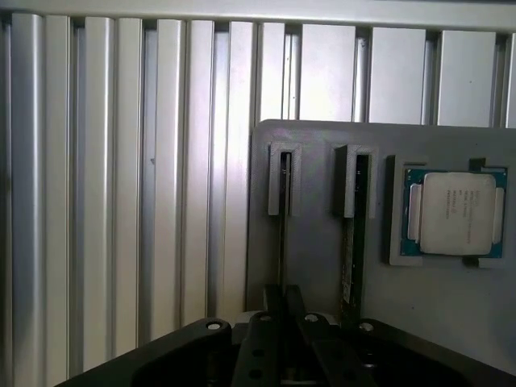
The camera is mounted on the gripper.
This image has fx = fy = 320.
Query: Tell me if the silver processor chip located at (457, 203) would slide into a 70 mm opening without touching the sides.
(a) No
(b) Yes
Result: (b) Yes
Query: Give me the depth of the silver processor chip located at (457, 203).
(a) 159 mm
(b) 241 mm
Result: (a) 159 mm
